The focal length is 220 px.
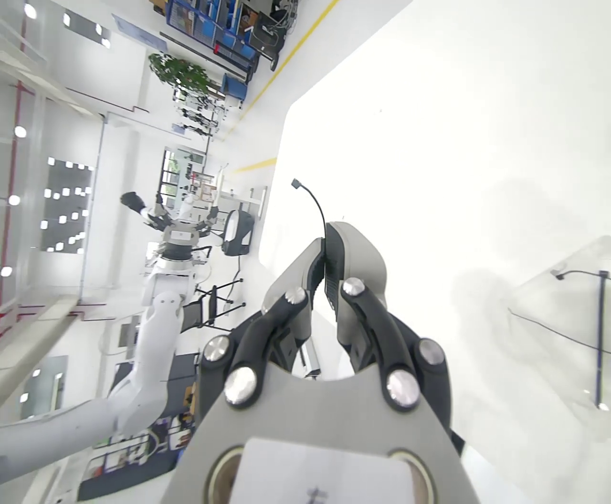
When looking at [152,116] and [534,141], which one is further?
[152,116]

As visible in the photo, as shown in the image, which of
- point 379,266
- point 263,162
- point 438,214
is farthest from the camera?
point 263,162

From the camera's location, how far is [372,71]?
0.43m

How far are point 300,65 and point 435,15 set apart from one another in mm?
2886

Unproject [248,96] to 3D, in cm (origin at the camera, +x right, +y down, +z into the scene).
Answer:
(-165.9, -306.1, 466.8)

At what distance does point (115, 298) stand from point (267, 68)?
629.2 centimetres

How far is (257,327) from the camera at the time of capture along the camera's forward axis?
7.5cm

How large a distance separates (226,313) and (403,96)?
3.80 m

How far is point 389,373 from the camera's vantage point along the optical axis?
60 mm

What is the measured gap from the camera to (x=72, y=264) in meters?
4.89

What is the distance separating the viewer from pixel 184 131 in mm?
5967

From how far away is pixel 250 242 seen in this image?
3195 millimetres

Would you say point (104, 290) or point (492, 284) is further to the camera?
point (104, 290)

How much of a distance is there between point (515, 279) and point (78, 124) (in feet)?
27.23

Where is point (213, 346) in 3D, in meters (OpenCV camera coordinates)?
(-0.037, 0.037, 0.071)

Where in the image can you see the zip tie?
(316,204)

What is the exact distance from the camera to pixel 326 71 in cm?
199.1

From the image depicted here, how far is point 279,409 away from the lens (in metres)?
0.05
